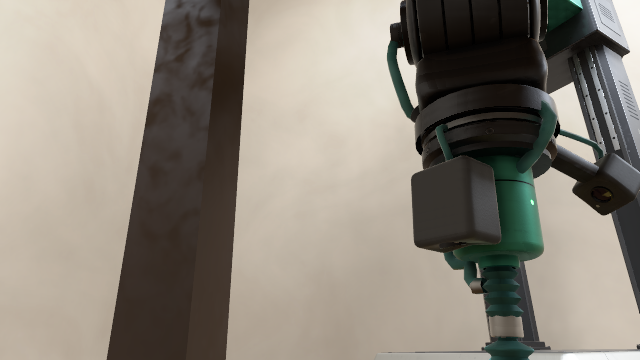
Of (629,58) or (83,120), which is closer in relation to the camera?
(83,120)

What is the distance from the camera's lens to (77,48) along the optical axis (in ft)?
4.038

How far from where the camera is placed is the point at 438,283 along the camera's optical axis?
135.1 cm

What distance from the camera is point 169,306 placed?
0.951 feet

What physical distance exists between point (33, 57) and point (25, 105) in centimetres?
13.5

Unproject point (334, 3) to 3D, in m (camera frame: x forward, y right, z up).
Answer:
(1.885, 0.065, 0.794)

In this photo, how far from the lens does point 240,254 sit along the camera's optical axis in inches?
61.00

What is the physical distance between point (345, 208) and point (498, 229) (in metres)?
1.346

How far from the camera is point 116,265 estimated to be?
4.261 feet

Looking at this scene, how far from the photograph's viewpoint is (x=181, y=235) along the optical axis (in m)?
0.308

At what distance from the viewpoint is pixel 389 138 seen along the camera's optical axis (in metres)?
1.579

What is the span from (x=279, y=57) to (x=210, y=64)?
61.02 inches

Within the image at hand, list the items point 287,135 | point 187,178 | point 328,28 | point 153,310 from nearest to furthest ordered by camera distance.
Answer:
point 153,310 → point 187,178 → point 287,135 → point 328,28

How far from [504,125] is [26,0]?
51.04 inches

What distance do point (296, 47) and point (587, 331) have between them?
4.876ft

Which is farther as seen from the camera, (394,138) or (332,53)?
(332,53)

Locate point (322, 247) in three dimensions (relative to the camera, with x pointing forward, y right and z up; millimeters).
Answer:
(1485, 9, -239)

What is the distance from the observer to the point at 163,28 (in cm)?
39.3

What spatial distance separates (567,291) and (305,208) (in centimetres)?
88.0

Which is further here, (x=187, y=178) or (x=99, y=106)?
(x=99, y=106)

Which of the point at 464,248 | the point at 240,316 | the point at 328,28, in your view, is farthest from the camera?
the point at 328,28

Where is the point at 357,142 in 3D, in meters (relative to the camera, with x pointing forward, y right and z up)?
(1.604, 0.143, 0.143)

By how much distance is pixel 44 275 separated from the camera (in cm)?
104.7
